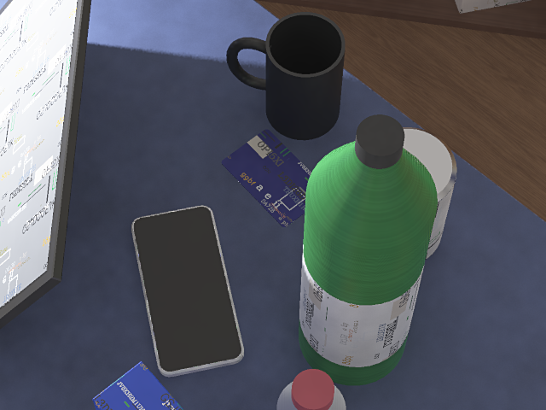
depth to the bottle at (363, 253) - 88.4cm
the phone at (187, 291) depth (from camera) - 111.8cm
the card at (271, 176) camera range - 118.0cm
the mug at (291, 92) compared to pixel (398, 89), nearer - the mug at (291, 92)
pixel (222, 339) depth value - 109.8cm
